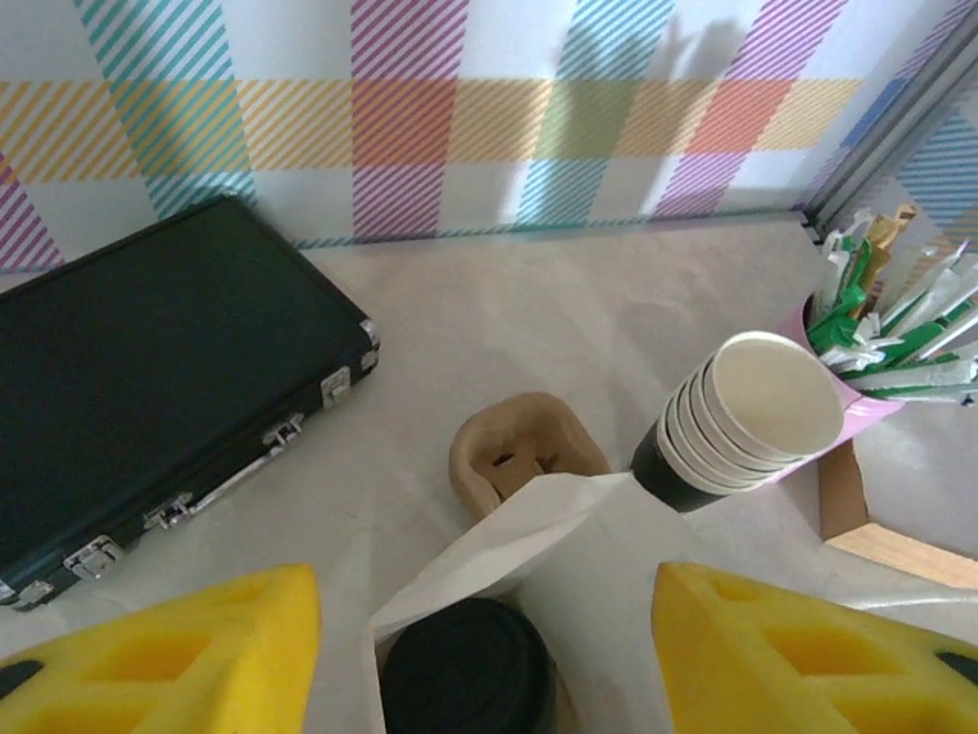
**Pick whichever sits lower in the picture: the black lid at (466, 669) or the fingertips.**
The black lid at (466, 669)

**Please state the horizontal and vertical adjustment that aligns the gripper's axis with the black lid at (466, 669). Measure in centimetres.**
Left: 1 cm, down: 18 cm

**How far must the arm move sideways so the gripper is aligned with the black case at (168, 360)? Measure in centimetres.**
Left: 22 cm

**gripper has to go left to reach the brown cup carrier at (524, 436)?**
No

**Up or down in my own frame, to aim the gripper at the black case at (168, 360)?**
Down

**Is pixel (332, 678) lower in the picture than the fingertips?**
Yes

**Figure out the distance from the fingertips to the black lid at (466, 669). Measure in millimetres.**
About 224 mm

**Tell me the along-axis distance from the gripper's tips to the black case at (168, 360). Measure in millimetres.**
About 322 mm

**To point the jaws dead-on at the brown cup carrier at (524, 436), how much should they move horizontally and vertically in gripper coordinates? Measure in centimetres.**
Right: 4 cm, down: 18 cm

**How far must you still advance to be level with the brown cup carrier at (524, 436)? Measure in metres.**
About 0.33 m

